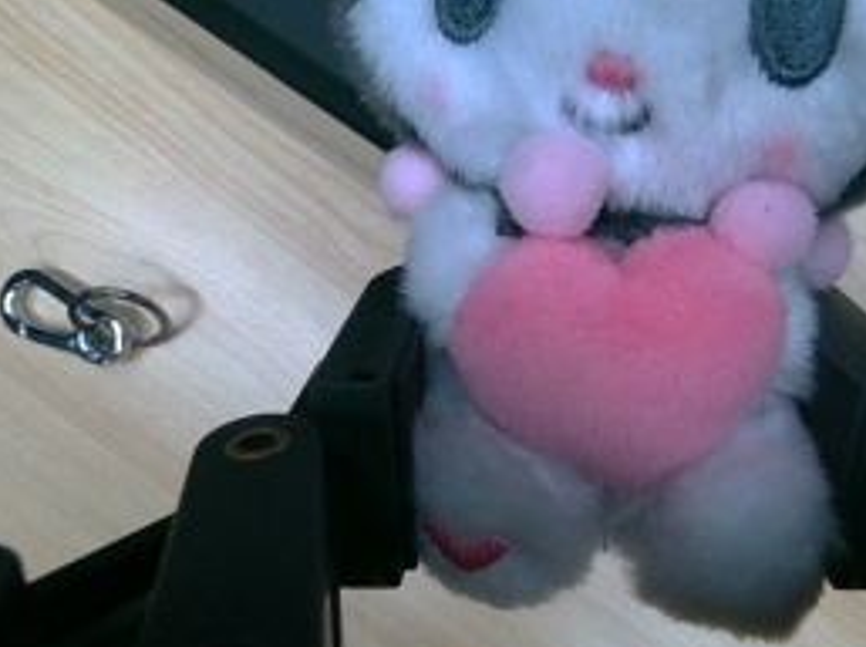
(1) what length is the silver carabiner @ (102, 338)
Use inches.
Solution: 2.2 in
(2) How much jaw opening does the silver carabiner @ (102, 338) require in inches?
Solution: 0.9 in
